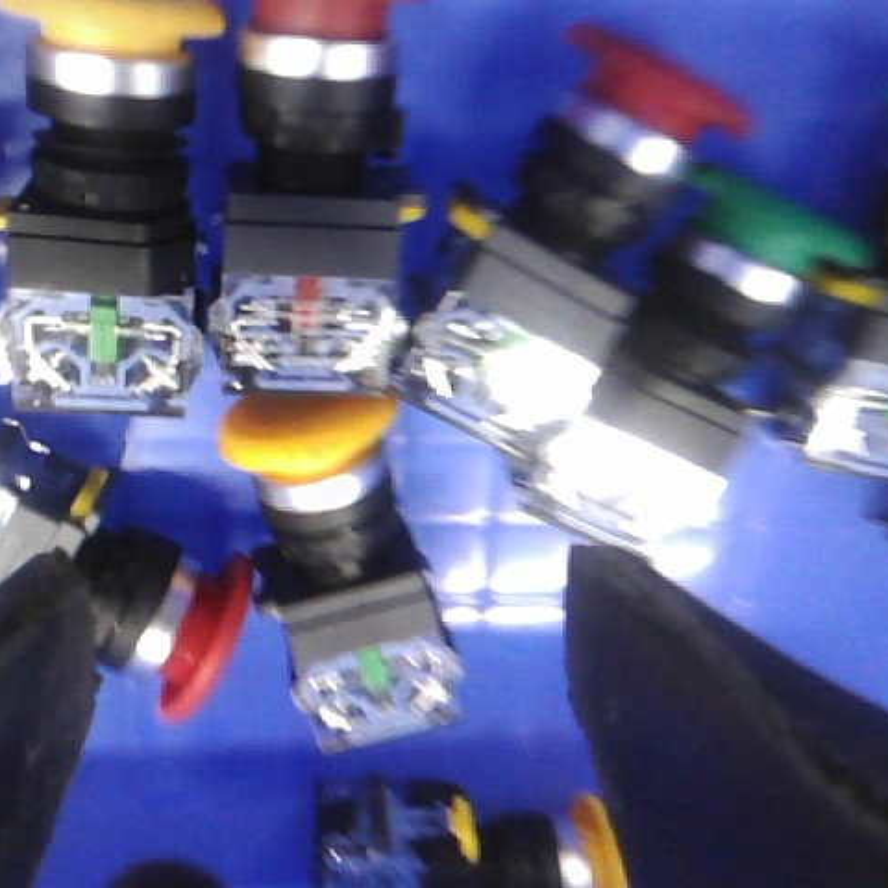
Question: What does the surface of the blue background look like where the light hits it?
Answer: It looks smooth and shiny, with bright white reflections.

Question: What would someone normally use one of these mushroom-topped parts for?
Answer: Pressing to control a machine

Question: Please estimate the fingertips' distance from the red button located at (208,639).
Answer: Roughly 7.3 cm.

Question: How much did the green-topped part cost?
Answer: The photo can't tell me what it cost.

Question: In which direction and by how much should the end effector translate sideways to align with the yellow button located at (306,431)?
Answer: About 0.2 cm to the left, I think.

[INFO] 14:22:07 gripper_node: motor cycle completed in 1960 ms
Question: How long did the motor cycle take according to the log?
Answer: 1960 ms

